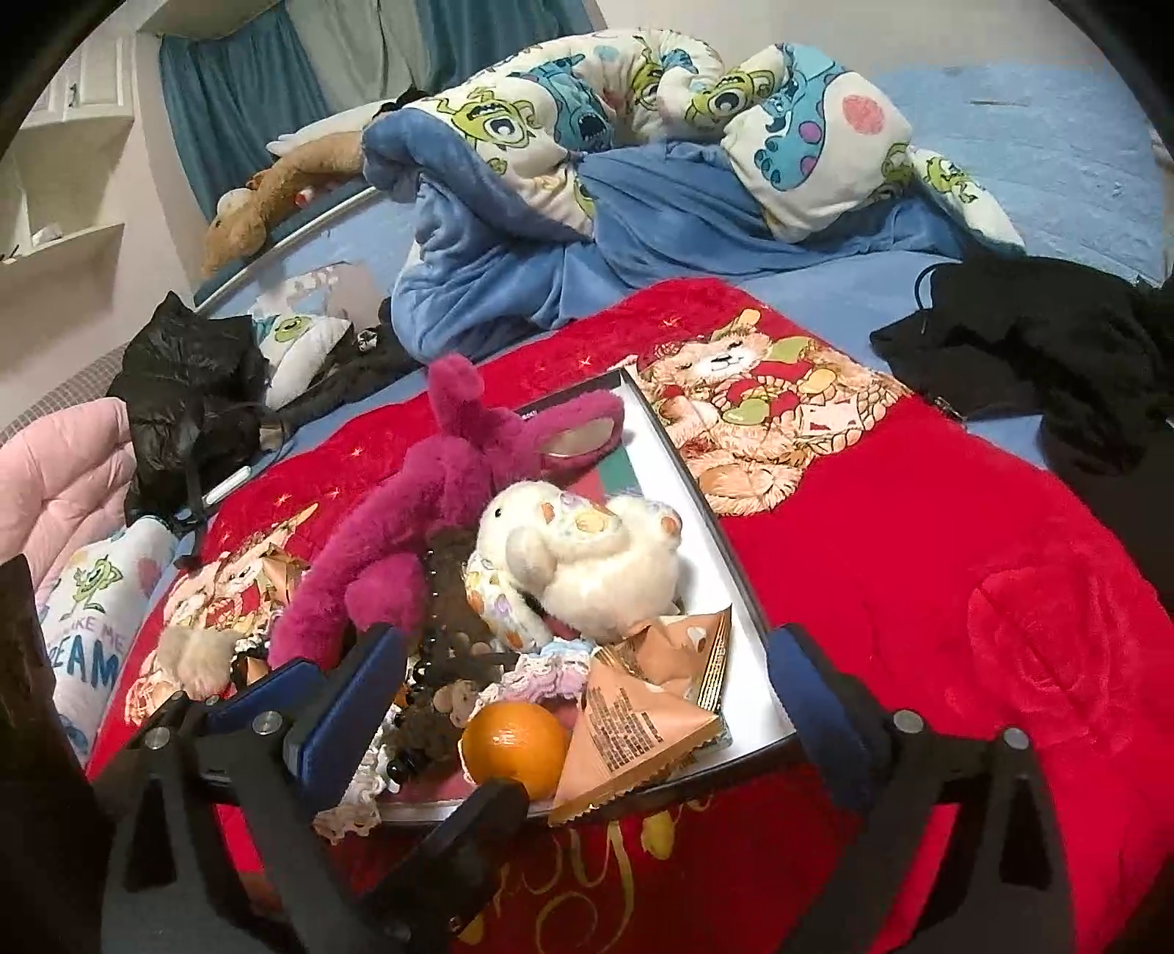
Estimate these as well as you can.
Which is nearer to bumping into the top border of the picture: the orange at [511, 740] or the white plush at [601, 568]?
the white plush
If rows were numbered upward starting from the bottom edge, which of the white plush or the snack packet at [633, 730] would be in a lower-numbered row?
the snack packet
